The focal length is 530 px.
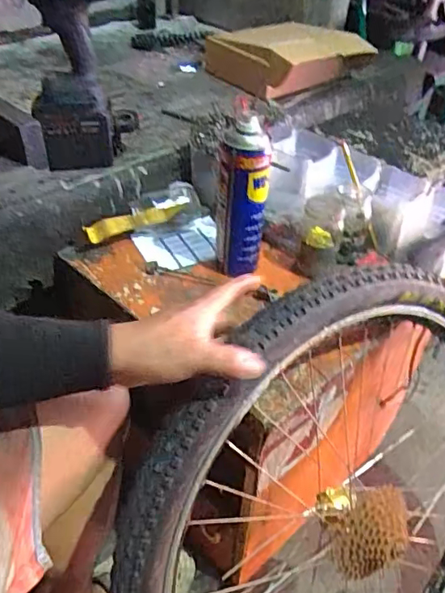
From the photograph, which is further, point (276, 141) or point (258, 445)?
point (276, 141)

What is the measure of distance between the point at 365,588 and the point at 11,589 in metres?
0.638

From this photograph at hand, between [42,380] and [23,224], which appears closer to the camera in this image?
[42,380]

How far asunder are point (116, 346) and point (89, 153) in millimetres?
493

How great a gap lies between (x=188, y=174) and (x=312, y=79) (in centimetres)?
42.9

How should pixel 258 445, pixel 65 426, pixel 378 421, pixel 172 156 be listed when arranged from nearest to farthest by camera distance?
pixel 65 426
pixel 258 445
pixel 172 156
pixel 378 421

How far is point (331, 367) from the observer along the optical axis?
2.119 ft

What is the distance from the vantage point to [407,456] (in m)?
1.066

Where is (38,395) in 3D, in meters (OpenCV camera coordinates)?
(-0.166, 0.090, 0.471)

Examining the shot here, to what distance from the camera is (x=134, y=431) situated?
919 mm

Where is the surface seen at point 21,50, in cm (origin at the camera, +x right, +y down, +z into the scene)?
(-49.4, -60.3, 132.2)

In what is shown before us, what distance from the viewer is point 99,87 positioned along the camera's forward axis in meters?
0.791

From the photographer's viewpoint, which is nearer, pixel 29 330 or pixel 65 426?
pixel 29 330

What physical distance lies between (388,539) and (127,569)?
0.321m

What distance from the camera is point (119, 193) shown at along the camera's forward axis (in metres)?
0.857

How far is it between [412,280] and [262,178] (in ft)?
0.737

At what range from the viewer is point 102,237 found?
815 mm

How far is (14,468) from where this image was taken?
0.486m

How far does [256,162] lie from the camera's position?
661mm

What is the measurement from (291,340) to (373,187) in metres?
0.427

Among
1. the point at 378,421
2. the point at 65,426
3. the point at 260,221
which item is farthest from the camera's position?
the point at 378,421

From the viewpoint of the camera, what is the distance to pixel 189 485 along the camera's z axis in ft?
1.598

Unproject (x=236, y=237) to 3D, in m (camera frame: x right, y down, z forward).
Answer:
(0.019, -0.081, 0.737)
